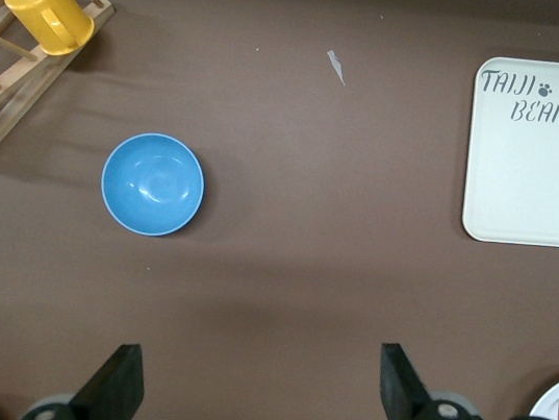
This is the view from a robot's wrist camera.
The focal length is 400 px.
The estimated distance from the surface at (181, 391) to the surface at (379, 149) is 45.6 centimetres.
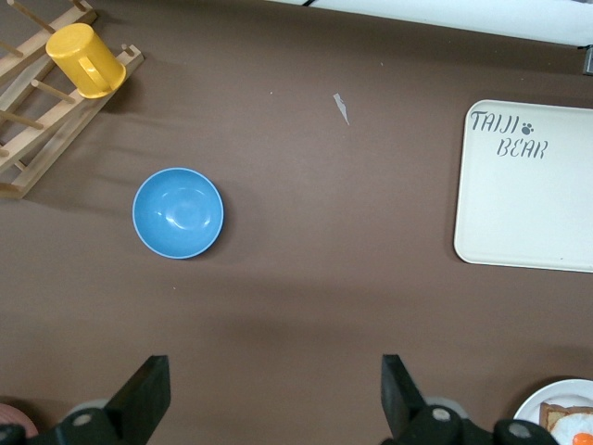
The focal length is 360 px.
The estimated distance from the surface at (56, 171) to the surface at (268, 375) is 47.6 centimetres.
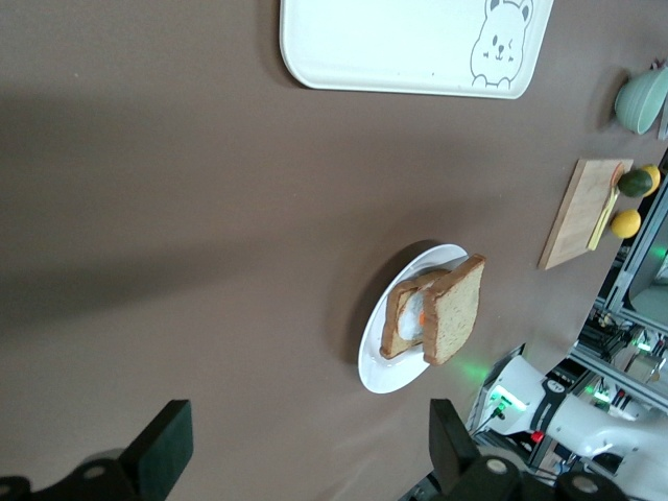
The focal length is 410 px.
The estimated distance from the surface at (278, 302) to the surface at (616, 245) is 133.5 centimetres.
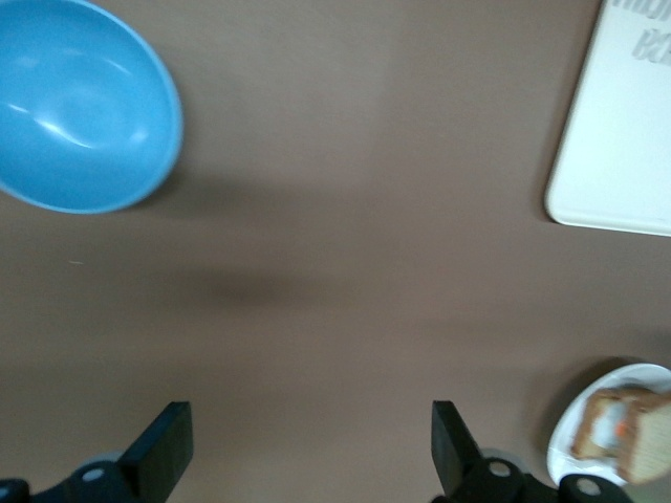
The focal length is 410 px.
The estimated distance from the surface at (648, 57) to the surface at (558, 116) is 11.5 centimetres.
